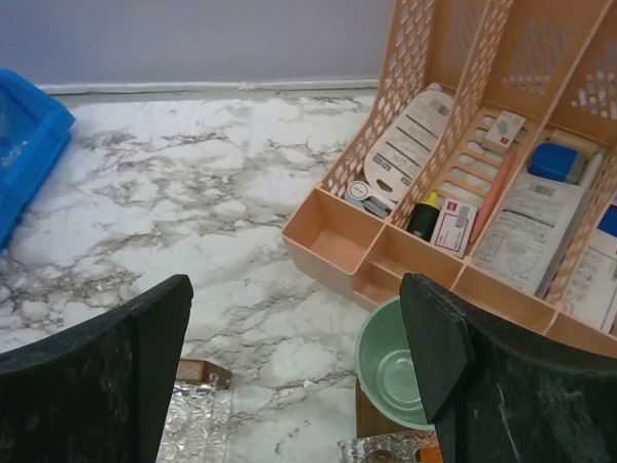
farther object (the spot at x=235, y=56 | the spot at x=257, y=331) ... The spot at x=235, y=56.
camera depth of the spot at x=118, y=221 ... 53 centimeters.
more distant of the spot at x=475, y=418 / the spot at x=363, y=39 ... The spot at x=363, y=39.
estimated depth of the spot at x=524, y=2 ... 39 centimeters.
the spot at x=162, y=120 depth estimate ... 61 centimeters.
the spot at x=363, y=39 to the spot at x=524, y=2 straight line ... 21 centimeters.
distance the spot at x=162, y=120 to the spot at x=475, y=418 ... 62 centimeters.
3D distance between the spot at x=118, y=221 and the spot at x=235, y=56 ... 29 centimeters.
